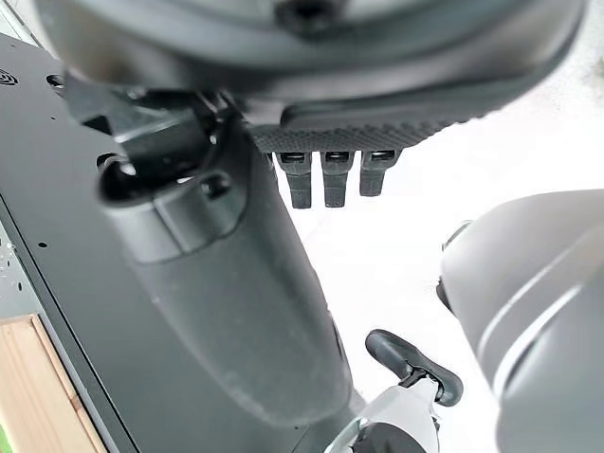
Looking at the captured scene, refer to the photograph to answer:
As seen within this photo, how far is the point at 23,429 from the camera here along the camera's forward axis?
281mm

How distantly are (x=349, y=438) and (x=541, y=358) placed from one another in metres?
0.275

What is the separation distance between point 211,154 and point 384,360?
61.9cm

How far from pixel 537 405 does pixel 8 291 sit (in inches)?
22.94

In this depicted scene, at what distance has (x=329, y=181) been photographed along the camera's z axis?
159 mm

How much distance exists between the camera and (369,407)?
14.25 inches

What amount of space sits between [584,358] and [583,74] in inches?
24.61

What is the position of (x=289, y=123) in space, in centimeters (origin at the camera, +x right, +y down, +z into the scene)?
(-0.3, -2.3, 6.3)

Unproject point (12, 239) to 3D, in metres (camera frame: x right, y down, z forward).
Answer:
(-0.436, 0.019, 0.418)

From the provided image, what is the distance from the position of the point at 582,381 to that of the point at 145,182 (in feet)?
0.482

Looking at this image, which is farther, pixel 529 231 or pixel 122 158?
pixel 529 231

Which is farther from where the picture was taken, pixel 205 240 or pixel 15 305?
pixel 15 305

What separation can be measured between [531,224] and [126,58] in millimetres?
187

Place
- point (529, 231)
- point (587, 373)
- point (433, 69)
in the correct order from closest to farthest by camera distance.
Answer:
1. point (433, 69)
2. point (587, 373)
3. point (529, 231)

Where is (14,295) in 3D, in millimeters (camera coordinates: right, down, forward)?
(-402, 96, 385)

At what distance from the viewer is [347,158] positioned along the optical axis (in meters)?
0.132

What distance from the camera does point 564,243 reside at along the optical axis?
4.97 inches

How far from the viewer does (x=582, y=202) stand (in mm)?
146

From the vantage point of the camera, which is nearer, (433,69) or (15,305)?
(433,69)

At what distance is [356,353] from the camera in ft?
2.016

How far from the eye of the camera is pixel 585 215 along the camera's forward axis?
133mm

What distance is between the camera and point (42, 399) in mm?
311

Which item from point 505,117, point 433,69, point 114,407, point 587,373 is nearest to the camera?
point 433,69
